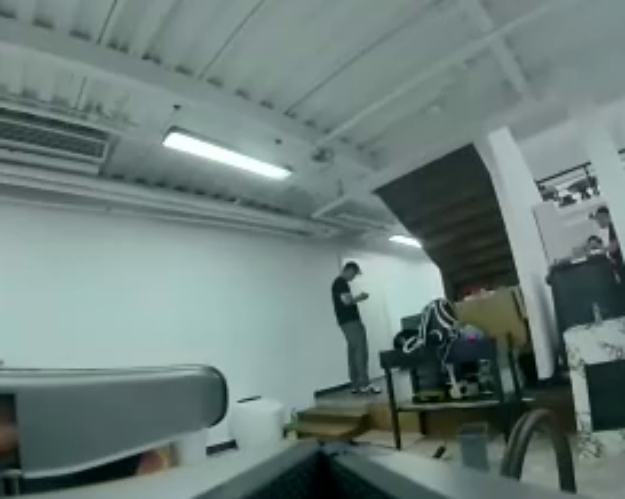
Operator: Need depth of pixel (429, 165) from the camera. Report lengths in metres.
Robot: 3.7 m
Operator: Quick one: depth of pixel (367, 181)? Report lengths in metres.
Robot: 3.7 m
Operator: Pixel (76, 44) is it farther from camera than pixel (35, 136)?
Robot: No
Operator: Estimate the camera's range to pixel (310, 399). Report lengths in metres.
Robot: 4.1 m
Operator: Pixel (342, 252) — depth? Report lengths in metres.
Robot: 5.3 m
